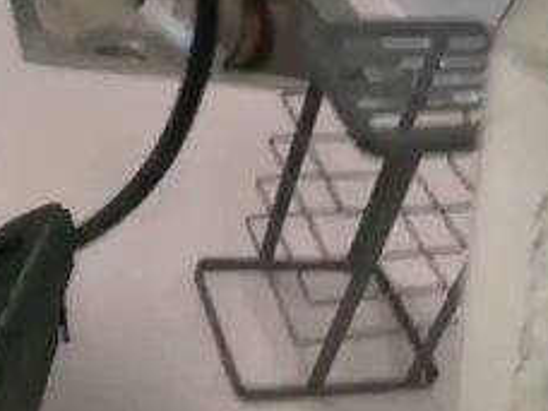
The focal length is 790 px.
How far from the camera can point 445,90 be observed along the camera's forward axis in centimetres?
45.1

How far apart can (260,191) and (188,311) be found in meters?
0.17

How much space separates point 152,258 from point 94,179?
97 mm

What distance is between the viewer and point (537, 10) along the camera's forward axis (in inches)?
5.52

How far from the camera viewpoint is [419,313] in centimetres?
63.4

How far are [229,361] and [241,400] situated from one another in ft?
0.09

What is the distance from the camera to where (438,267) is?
70.1 cm

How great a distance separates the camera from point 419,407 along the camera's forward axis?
561 millimetres

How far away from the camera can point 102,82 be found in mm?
758

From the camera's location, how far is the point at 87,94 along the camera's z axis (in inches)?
28.85

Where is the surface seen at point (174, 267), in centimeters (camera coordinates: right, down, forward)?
(-7.4, 4.8, 59.2)

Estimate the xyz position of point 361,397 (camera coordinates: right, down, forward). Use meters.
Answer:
(0.063, 0.137, 0.549)

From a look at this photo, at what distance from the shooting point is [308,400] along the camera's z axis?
530 mm

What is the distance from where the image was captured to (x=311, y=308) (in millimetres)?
602

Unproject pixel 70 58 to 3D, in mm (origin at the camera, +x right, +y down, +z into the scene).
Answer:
(-194, -139, 771)
